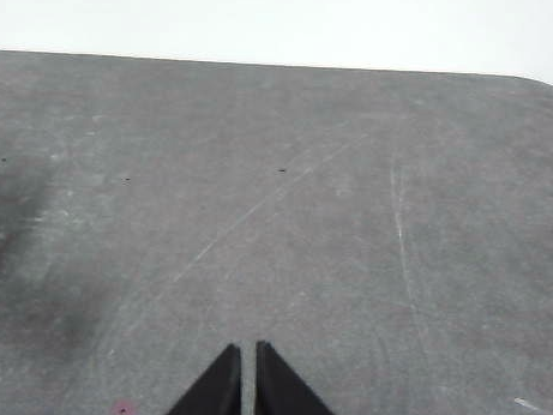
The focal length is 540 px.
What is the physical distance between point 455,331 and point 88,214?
249 mm

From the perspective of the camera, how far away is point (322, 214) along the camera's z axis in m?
0.403

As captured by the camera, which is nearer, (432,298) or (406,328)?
(406,328)

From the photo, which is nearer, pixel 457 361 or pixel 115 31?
pixel 457 361

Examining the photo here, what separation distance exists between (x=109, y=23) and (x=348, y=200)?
413mm

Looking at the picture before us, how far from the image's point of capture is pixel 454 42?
706 millimetres

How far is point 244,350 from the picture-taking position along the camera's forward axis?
27.8cm

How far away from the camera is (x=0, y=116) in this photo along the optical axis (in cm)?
49.2

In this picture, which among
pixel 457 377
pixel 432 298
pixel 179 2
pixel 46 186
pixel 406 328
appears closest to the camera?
pixel 457 377

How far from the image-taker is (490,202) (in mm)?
443

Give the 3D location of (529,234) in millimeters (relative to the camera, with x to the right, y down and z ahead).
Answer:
(184, 20, 406)

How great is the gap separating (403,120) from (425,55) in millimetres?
179

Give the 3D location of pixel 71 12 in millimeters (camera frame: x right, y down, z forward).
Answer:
(-246, -233, 649)

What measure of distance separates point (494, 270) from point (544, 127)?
11.75 inches

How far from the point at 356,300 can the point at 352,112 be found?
1.004 feet

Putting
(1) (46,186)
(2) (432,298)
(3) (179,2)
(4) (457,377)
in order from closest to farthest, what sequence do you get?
(4) (457,377), (2) (432,298), (1) (46,186), (3) (179,2)

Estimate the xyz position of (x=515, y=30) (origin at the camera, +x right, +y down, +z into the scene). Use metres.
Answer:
(0.296, -0.219, 0.705)

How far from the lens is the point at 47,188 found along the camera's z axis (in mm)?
393

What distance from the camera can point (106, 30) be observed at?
663 mm

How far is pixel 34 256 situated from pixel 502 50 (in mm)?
627

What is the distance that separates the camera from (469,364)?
0.945 feet

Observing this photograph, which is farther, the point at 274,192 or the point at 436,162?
the point at 436,162

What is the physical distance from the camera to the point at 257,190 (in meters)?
0.423
